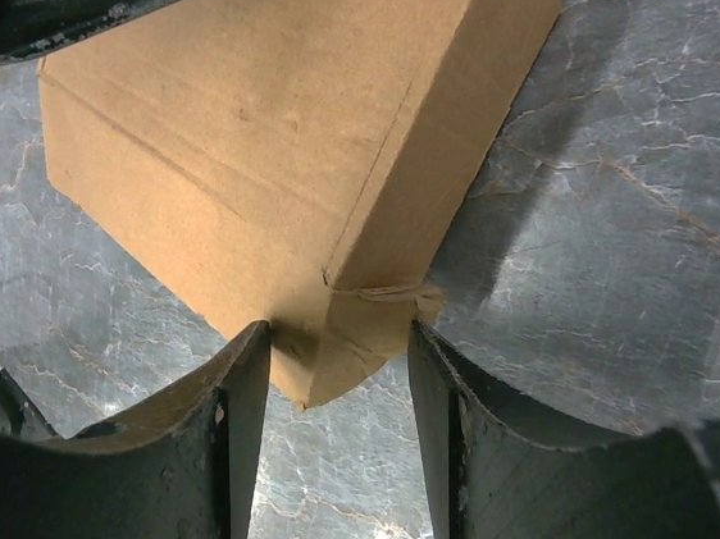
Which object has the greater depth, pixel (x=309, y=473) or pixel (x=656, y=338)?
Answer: Pixel (x=309, y=473), I'd say.
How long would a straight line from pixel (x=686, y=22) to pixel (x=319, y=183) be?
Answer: Best guess: 10.1 centimeters.
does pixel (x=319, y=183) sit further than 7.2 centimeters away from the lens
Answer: yes
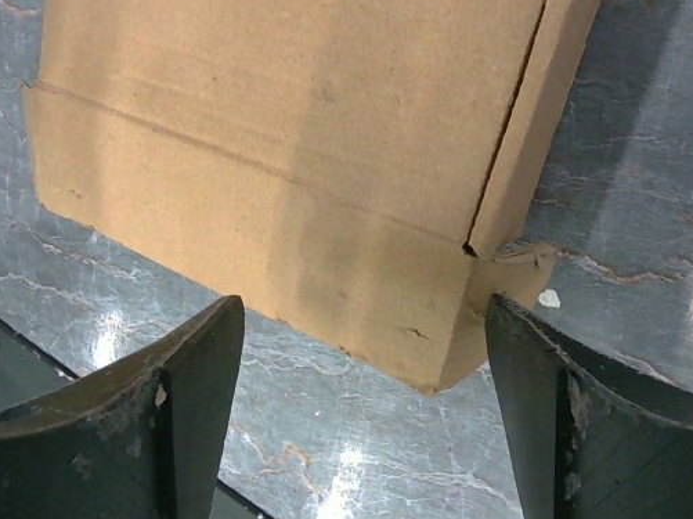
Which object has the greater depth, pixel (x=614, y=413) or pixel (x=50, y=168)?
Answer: Pixel (x=50, y=168), I'd say.
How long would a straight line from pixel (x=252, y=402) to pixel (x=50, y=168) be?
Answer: Best guess: 12.9 centimeters.
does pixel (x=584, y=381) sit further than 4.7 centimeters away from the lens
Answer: yes
